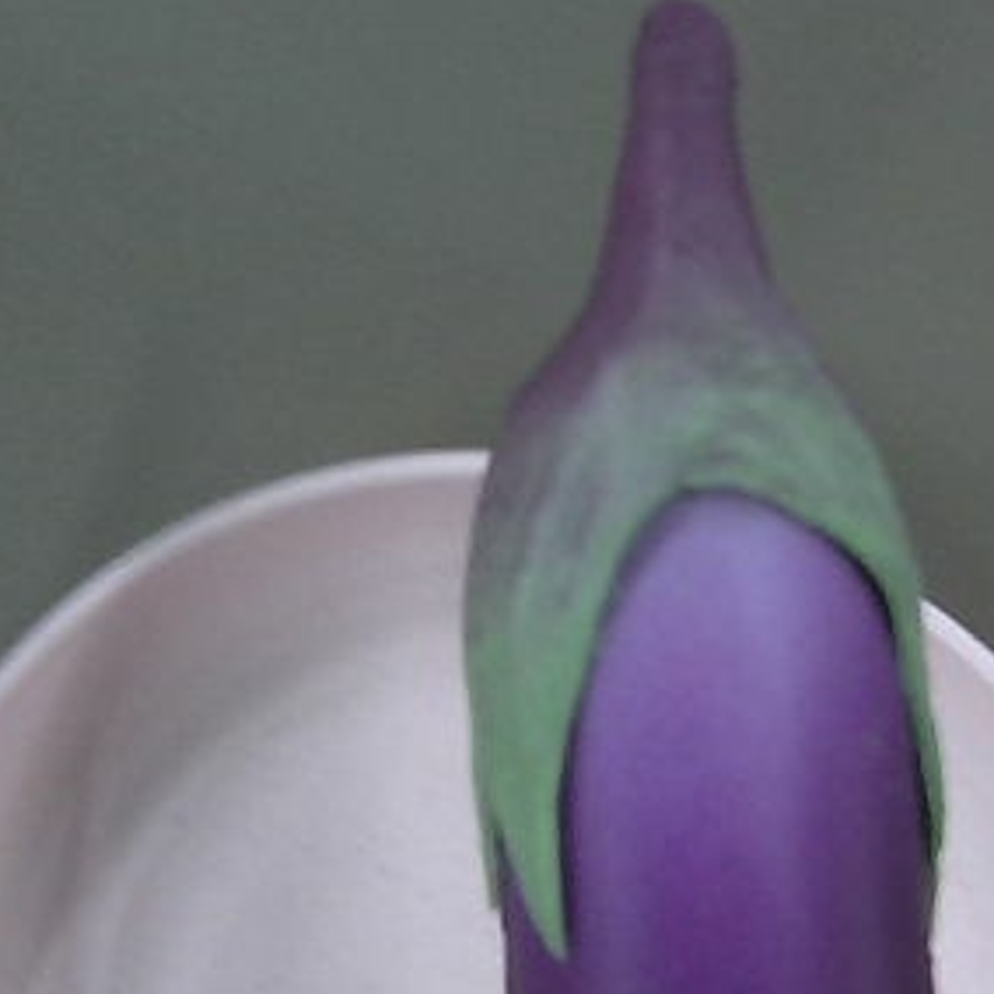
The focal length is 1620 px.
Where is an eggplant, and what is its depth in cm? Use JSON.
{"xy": [694, 635], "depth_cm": 11.2}
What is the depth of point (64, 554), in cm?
26.5
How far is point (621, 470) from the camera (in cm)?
11.6
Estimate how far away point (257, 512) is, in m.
0.249
